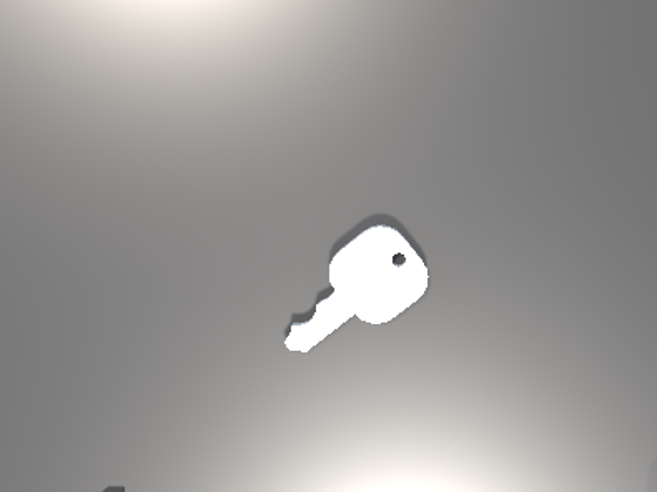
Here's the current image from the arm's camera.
The key at [365, 285] lies at a distance from pixel [576, 178] of about 6 centimeters.
Pixel [436, 157] lies at a distance from pixel [125, 295] of about 9 centimeters.
Pixel [380, 293] lies at a distance from pixel [19, 30] of about 12 centimeters.
